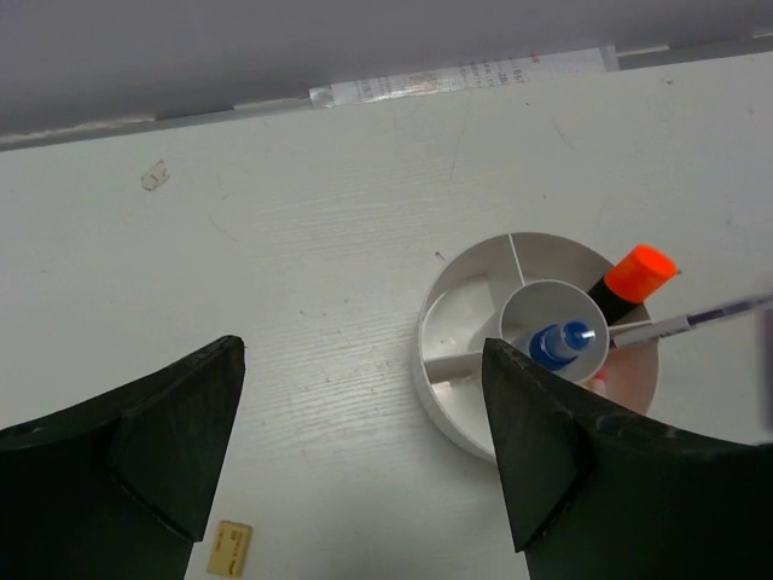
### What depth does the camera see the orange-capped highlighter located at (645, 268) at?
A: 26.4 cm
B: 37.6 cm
A: 26.4 cm

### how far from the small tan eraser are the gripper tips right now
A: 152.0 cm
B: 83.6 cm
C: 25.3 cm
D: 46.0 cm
C: 25.3 cm

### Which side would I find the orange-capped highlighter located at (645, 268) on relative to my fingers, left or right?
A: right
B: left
A: right

